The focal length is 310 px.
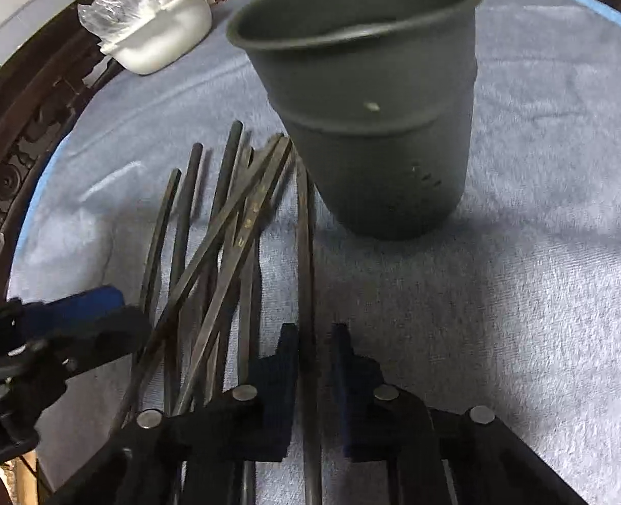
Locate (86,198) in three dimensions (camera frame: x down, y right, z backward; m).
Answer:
(-0.054, -0.225, -0.254)

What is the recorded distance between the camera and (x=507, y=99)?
153mm

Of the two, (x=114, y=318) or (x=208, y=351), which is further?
(x=208, y=351)

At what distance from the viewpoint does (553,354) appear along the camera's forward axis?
0.305 feet

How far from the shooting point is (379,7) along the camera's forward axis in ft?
0.305

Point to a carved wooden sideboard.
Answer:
(1, 175)

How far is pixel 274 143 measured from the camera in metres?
0.180

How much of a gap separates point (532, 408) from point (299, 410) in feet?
0.309

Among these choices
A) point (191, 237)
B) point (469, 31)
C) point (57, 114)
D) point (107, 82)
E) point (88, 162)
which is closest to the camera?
point (469, 31)

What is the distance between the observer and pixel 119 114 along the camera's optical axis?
12.65 inches

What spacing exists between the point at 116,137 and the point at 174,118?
0.098 metres

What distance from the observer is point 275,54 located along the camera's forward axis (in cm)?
6.4

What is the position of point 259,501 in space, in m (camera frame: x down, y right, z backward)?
(0.109, -0.022, -0.104)

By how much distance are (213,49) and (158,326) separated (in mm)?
334

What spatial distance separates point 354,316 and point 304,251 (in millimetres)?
38

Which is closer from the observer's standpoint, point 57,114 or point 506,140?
point 506,140

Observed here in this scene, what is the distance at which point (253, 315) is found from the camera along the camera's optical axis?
0.456ft

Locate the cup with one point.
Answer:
(368, 104)

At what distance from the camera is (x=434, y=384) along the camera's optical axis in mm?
107
